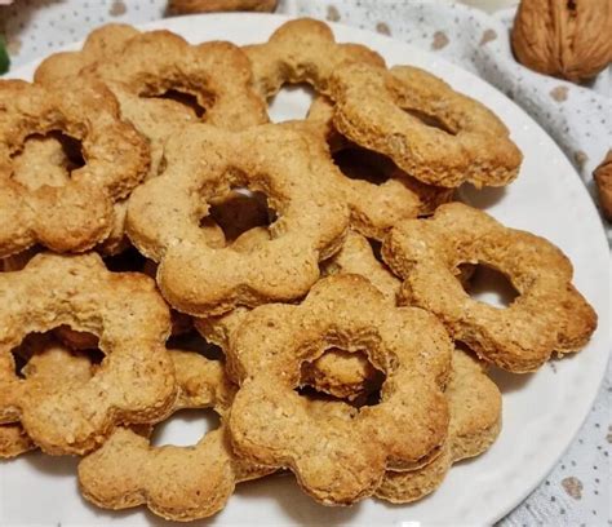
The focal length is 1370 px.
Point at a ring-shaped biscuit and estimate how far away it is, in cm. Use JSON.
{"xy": [338, 428], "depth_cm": 36.1}
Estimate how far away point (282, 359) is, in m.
0.372
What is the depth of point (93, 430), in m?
0.368
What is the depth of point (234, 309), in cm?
38.7
